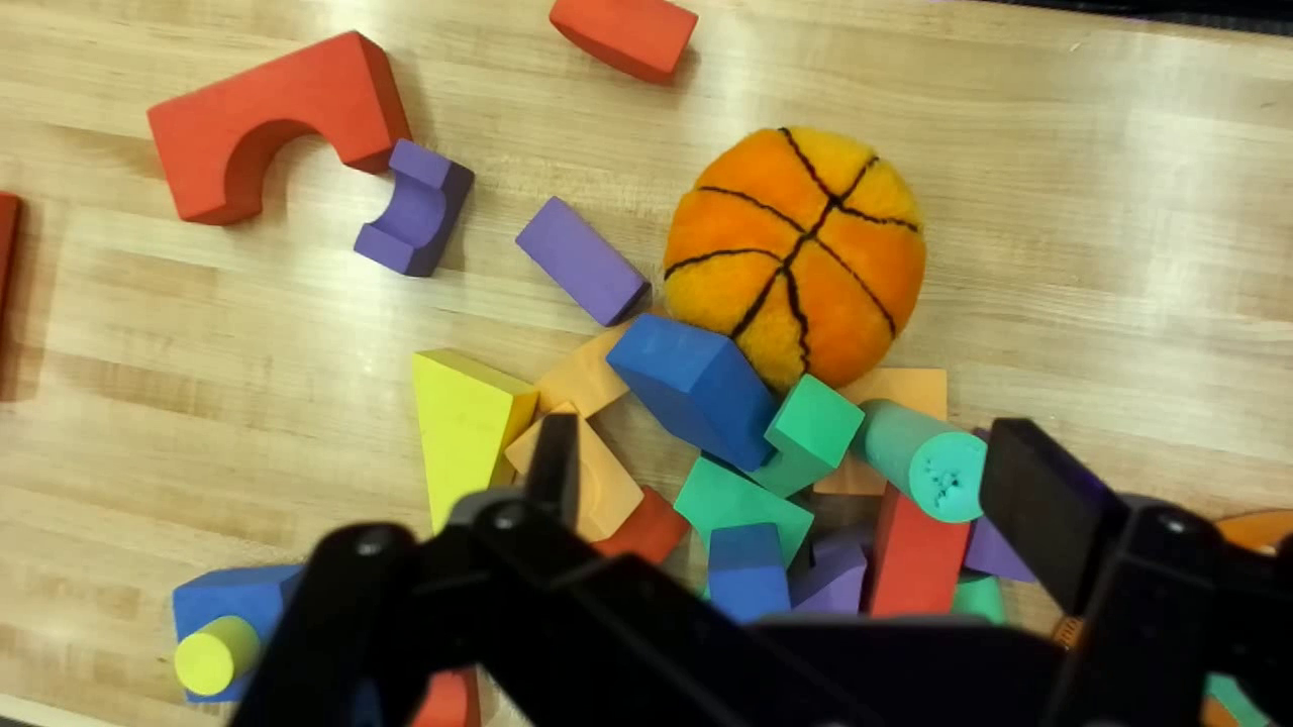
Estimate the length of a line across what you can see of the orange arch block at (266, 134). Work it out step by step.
Actual size: about 15.8 cm
Edge pixels: (164, 170), (397, 90)
Apparent size = sqrt((397 - 164)^2 + (170 - 90)^2) = 246 px
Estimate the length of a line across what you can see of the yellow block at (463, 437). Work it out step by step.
Actual size: about 6.4 cm
Edge pixels: (422, 443), (523, 430)
Apparent size = sqrt((523 - 422)^2 + (443 - 430)^2) = 102 px
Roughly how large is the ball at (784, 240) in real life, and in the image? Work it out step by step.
Actual size: about 13.1 cm
Edge pixels: (698, 179), (904, 326)
Apparent size = sqrt((904 - 698)^2 + (326 - 179)^2) = 253 px
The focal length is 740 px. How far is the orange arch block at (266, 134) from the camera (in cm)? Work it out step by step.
Distance = focal length * actual size / apparent size = 740 * 15.8 / 246 = 47.5 cm
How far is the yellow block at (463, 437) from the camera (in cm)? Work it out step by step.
Distance = focal length * actual size / apparent size = 740 * 6.4 / 102 = 46.4 cm
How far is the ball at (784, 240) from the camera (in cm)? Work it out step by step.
Distance = focal length * actual size / apparent size = 740 * 13.1 / 253 = 38.3 cm
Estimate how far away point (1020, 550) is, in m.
0.144
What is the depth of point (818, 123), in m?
0.449
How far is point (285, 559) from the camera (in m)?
0.520
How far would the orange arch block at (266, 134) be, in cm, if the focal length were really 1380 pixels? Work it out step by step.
Distance = focal length * actual size / apparent size = 1380 * 15.8 / 246 = 88.6 cm
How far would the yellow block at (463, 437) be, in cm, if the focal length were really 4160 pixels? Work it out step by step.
Distance = focal length * actual size / apparent size = 4160 * 6.4 / 102 = 261.0 cm
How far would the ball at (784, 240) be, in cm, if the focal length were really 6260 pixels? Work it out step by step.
Distance = focal length * actual size / apparent size = 6260 * 13.1 / 253 = 324.1 cm
